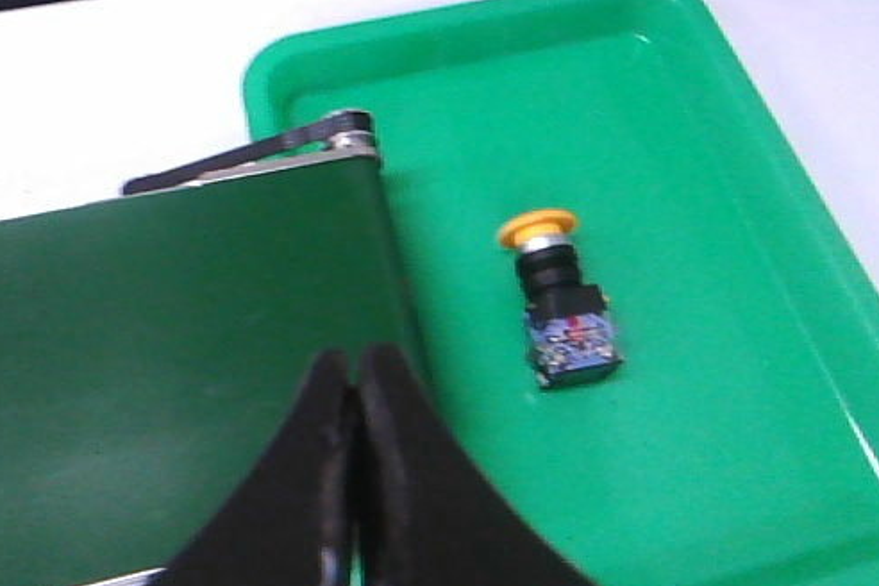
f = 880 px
Give the fingertip-relative position of the green tray located at [740, 479], gripper frame. Report lengths in mm.
right: 160 millimeters, down: 184 millimeters, forward: 214 millimeters
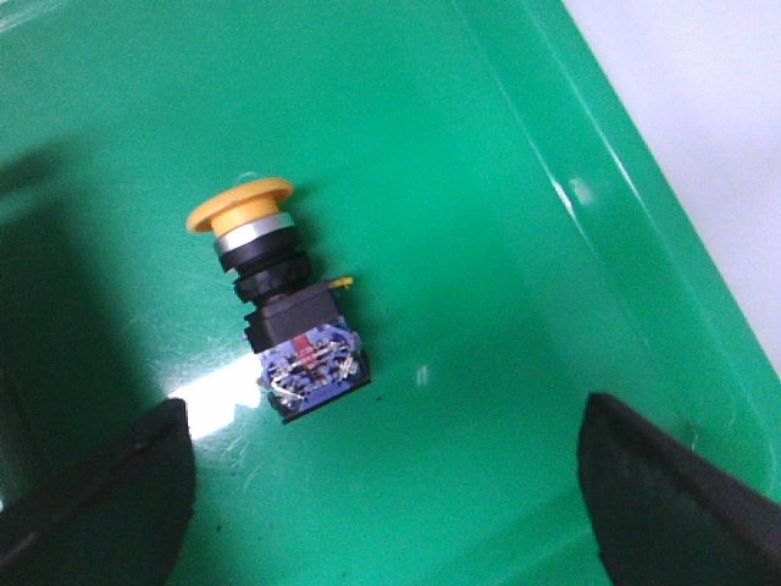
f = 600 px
Give the fingertip-relative position of the green tray located at [459, 147], gripper frame. Report lengths in mm.
right: 25 millimeters, up: 35 millimeters, forward: 150 millimeters
